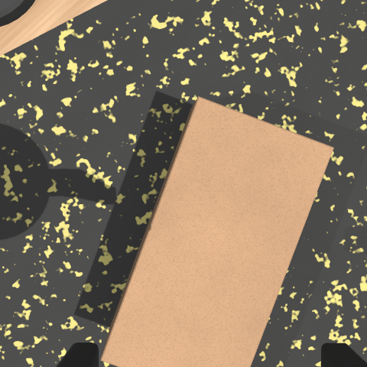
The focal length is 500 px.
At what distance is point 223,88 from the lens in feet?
1.259

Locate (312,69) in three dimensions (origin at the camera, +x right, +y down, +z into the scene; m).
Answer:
(0.099, -0.088, 0.387)

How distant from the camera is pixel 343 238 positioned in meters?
0.394

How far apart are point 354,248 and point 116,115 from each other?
8.31 inches

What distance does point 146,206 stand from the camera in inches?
15.15

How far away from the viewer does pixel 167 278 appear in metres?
0.316

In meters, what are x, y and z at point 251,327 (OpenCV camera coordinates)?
(0.043, 0.092, 0.320)

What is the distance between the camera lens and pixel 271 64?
38.5cm

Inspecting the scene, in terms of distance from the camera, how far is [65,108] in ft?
1.242

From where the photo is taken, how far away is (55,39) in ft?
1.233

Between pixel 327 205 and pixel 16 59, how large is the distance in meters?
0.263

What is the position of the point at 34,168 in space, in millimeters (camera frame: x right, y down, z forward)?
(-114, -11, 379)

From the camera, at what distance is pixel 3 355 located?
1.261 ft

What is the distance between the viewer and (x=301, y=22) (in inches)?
15.14
